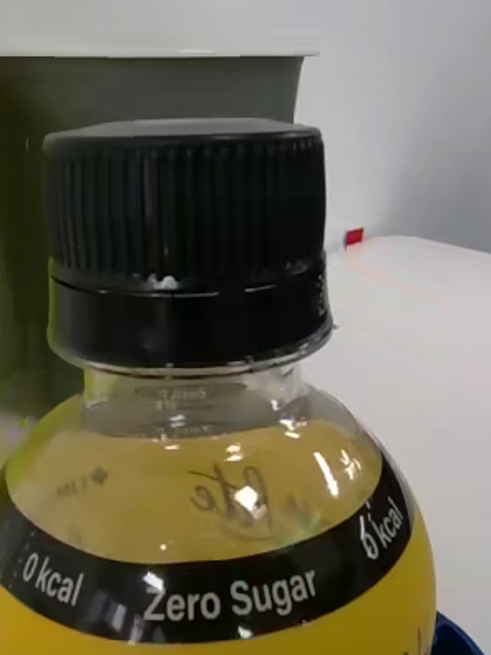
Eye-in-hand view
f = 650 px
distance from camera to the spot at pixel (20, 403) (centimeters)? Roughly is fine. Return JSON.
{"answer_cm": 43}
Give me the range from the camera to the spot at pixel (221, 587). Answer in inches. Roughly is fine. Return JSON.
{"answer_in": 3}
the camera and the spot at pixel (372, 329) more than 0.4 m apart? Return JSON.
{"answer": true}
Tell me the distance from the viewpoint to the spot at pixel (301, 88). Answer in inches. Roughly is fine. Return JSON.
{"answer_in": 26}
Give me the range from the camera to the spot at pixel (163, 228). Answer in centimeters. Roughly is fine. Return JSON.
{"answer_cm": 8}
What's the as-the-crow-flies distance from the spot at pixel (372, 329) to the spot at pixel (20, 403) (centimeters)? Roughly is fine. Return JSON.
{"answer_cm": 31}
